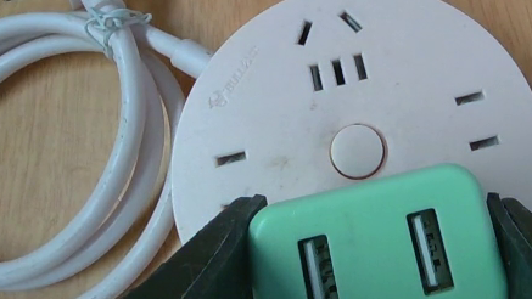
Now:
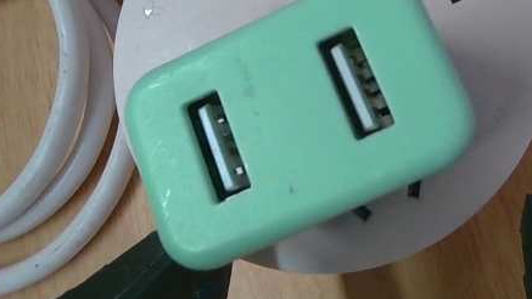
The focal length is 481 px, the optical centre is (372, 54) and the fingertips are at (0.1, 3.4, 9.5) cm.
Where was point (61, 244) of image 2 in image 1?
[96, 295]
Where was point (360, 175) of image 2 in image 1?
out of view
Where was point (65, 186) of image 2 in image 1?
[104, 241]
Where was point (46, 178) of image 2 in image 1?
[89, 231]
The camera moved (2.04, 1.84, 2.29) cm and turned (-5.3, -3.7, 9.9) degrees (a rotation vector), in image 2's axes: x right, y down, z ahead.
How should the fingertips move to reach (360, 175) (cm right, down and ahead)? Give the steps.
Same point in image 1: out of view, so can't triangulate
Estimated depth ≈ 5.2 cm
Right of the camera = (x - centre x) * depth / focal length = (360 - 372) * 5.2 / 481 = -0.1 cm
Down from the camera = (y - centre y) * depth / focal length = (175 - 54) * 5.2 / 481 = 1.3 cm
From the fingertips = (right, down, depth) - fingertips = (-0.1, 1.3, 5.2) - (0.1, 3.4, 9.5) = (-0.2, -2.1, -4.3) cm
Is that point where the fingertips would close? no
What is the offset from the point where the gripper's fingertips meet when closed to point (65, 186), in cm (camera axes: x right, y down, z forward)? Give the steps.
Same point in image 1: (104, 241)
Lens distortion: small
With the camera's turn undone = (104, 241) rotated by (5.3, 3.7, -9.9) degrees = (181, 224)
Parallax in x = 181 - 65 = 116 px
Pixels from centre = 181 - 372 = -191 px
Depth = (focal length * move right - pixels from centre * move ahead) / parallax = (481 * 2.04 - (-191) * 2.29) / 116 = (981.24 - (-437.39)) / 116 = 1418.63 / 116 = 12.2 cm
Right of the camera = (x - centre x) * depth / focal length = (65 - 372) * 12.2 / 481 = -7.8 cm
Down from the camera = (y - centre y) * depth / focal length = (186 - 54) * 12.2 / 481 = 3.3 cm
From the fingertips = (right, down, depth) - fingertips = (-7.8, 3.3, 12.2) - (0.1, 3.4, 9.5) = (-7.9, -0.1, 2.7) cm
Is that point where the fingertips would close? no
